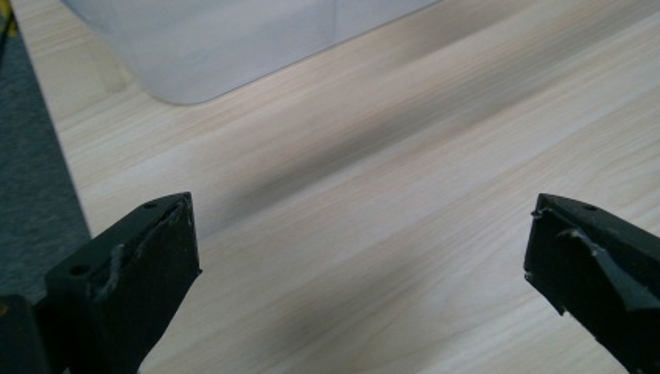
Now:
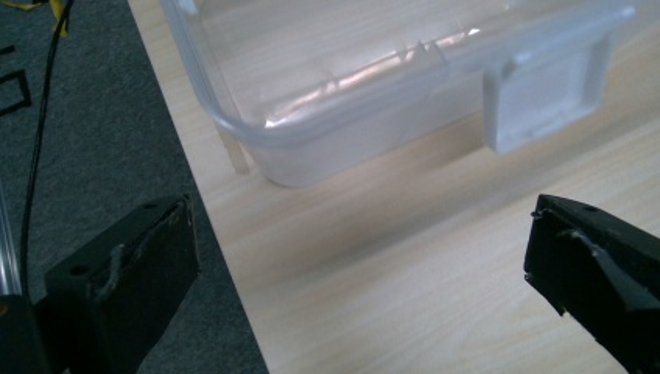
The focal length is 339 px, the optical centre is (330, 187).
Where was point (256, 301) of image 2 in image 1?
hidden
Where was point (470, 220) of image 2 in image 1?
[443, 136]
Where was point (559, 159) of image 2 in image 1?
[560, 52]
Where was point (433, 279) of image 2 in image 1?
[393, 220]
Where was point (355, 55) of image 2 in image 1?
out of view
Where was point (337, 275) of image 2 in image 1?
[249, 221]
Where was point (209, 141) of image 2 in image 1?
[71, 51]
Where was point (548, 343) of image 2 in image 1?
hidden
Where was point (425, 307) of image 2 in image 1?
[383, 261]
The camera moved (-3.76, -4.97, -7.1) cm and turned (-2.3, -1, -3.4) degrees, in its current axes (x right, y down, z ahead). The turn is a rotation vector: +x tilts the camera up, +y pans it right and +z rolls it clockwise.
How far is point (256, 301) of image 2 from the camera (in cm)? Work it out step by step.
Match in image 1: hidden, so can't triangulate
Estimated depth ≈ 21.4 cm
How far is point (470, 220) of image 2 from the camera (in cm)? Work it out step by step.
Match in image 1: (443, 136)
Lens distortion: small
With the camera's turn undone = (443, 136) rotated by (2.3, 1, 3.4) degrees = (454, 129)
Shift in y = 129 - 220 = -91 px
Pixels from centre = 129 - 187 = -58 px
Depth = (focal length * move down - pixels from centre * move ahead) / shift = (339 * (-4.97) - (-58) * (-7.1)) / (-91) = (-1684.83 - 411.8) / (-91) = -2096.63 / (-91) = 23.0 cm
